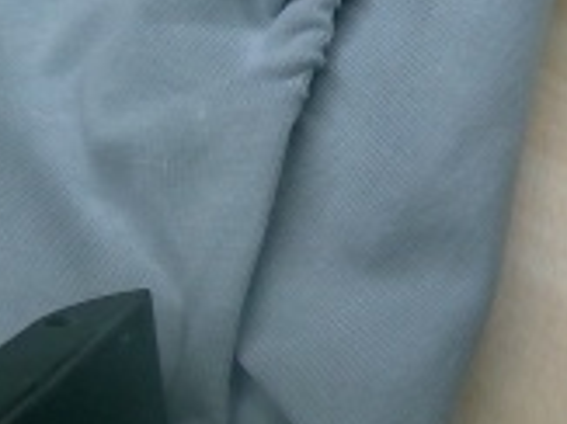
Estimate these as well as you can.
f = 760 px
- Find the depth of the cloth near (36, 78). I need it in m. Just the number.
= 0.119
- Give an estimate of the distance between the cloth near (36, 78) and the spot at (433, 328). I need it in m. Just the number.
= 0.068
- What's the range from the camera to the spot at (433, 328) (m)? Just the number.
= 0.088
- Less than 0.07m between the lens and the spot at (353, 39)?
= no
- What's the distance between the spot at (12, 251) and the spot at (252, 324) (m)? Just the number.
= 0.034
